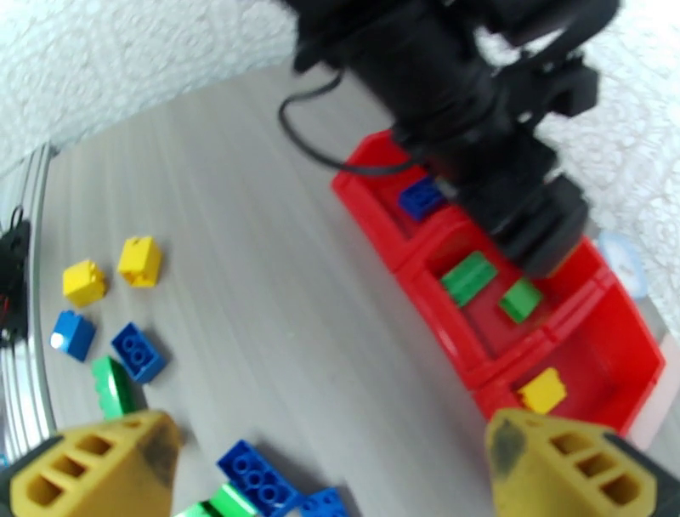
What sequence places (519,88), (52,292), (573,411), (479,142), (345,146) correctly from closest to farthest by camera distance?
(479,142) < (519,88) < (573,411) < (52,292) < (345,146)

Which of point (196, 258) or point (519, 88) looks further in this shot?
point (196, 258)

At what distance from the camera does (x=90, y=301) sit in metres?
0.303

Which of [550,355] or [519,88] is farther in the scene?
[550,355]

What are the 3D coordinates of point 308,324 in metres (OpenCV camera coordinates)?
(-0.025, 0.056, 0.310)

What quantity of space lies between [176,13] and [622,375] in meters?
0.818

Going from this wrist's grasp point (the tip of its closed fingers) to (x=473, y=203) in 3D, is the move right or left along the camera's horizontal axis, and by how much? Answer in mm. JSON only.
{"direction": "right", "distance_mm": 68}

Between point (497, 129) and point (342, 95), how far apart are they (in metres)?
0.411

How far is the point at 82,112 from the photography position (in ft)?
1.568

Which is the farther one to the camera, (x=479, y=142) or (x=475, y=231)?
(x=475, y=231)

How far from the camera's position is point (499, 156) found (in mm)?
163

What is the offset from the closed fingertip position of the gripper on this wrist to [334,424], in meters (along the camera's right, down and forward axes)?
(-0.005, 0.083, 0.174)

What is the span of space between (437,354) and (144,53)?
64.6cm

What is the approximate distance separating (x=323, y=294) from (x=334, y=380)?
8.1cm

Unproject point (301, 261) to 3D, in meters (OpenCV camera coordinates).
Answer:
(-0.035, 0.001, 0.345)

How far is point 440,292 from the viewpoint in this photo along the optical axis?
0.279 m

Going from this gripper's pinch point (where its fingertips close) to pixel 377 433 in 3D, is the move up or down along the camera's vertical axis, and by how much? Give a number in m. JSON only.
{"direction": "down", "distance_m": 0.090}

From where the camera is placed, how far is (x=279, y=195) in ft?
1.277

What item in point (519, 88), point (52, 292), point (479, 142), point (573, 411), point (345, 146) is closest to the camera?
point (479, 142)

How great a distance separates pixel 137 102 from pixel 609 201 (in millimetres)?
814

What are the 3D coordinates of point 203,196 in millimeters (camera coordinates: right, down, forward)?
(-154, -73, 385)

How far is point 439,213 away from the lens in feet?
0.921

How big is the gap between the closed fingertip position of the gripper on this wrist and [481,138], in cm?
13.9

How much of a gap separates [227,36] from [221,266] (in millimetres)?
473

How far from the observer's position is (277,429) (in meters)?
0.259

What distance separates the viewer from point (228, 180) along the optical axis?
15.75 inches

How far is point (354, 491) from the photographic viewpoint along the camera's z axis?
0.765ft
